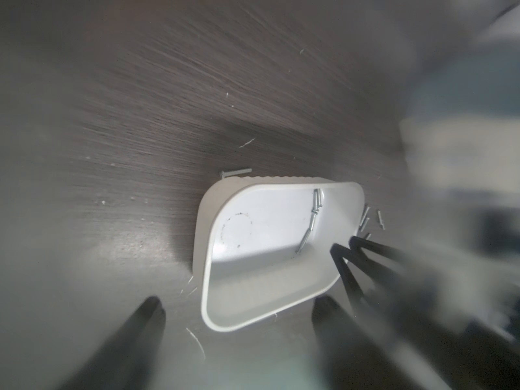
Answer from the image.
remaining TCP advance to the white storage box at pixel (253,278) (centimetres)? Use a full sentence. Along the gripper's pointing direction, the white storage box at pixel (253,278) lies ahead of the fingertips by 16.6 cm.
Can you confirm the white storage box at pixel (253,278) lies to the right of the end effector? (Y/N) Y
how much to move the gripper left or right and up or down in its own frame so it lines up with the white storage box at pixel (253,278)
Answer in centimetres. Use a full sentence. To center the white storage box at pixel (253,278) on the tool axis, the gripper moves 3.2 cm right and 16.1 cm down.
